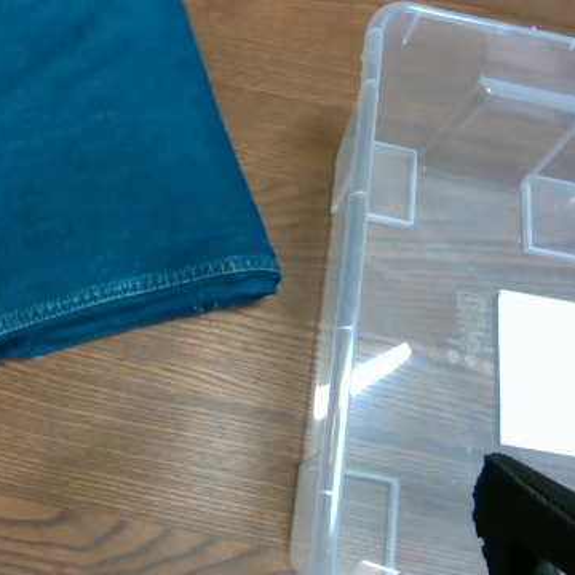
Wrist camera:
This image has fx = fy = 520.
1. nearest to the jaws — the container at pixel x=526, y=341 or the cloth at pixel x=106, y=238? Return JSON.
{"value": "cloth"}
